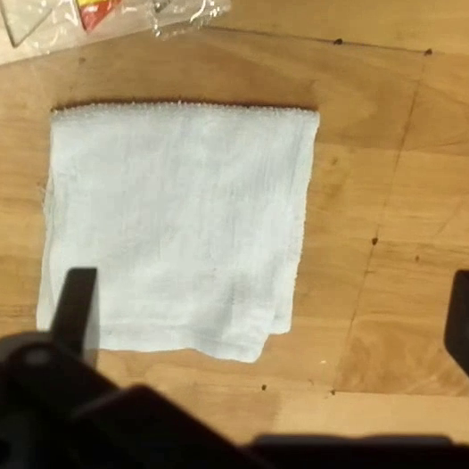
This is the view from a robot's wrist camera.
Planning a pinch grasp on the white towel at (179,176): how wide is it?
202 millimeters.
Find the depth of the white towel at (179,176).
482 millimeters.
